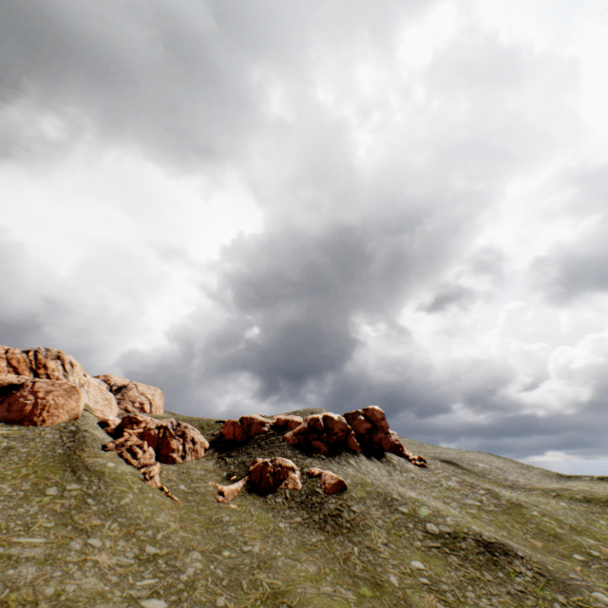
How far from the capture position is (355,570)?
80.8ft

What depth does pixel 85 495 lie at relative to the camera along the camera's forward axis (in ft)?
85.7

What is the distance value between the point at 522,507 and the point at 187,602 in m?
42.0

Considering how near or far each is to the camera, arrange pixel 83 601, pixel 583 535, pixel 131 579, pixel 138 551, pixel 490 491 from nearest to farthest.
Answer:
pixel 83 601, pixel 131 579, pixel 138 551, pixel 583 535, pixel 490 491

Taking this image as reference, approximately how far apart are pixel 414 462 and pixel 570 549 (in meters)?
21.1

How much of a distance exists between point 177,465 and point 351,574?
2547 cm

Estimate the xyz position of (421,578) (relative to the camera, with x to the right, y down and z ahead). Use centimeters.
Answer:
(958, 2238, 2483)

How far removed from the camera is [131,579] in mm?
20406

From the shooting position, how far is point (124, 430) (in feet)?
135

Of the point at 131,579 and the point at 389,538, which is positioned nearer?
the point at 131,579

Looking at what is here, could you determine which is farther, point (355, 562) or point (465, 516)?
point (465, 516)

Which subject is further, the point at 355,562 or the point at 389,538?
the point at 389,538

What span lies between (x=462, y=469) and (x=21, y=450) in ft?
242

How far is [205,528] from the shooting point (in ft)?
91.1

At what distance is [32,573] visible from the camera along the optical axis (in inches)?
719

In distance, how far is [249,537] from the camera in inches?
1080

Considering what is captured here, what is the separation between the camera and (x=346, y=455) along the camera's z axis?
143ft

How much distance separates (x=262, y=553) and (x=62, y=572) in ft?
45.6

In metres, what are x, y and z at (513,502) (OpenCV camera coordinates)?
(28.21, 26.67, 40.94)

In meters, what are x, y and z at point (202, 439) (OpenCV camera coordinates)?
(-15.52, 20.76, 46.62)

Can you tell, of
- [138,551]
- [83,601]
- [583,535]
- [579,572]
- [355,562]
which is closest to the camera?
[83,601]

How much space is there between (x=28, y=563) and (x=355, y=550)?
23.8 metres

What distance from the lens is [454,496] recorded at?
1602 inches
